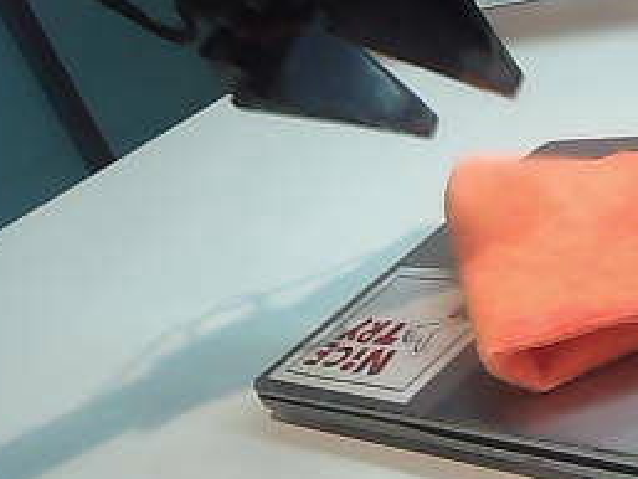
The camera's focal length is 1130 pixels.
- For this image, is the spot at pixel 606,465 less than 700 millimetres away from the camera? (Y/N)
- Y
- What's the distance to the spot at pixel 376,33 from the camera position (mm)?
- about 414 millimetres
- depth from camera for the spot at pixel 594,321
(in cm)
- about 36.7 centimetres
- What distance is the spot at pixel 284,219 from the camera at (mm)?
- about 740 millimetres
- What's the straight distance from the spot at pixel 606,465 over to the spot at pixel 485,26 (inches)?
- about 6.7 inches
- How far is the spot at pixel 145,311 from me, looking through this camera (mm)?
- about 690 millimetres
